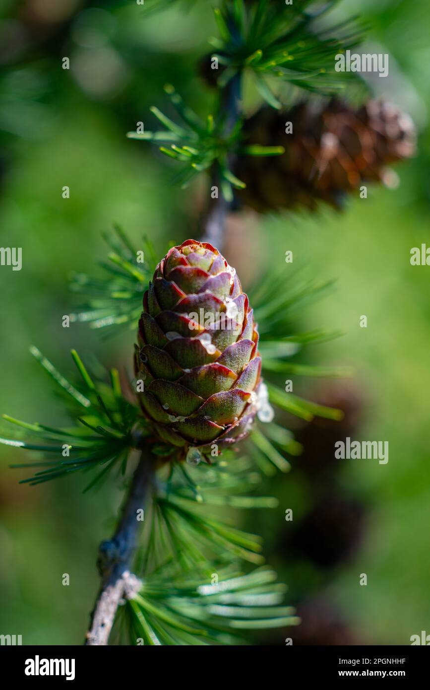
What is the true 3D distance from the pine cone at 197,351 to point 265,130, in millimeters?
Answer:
about 59 mm
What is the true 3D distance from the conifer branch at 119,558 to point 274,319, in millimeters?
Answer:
about 58 mm
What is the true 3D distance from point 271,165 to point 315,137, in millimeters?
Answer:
about 10 mm
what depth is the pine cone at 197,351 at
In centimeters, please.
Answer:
about 14.5 cm
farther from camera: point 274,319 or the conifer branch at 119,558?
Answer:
point 274,319
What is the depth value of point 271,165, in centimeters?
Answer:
about 18.5 cm
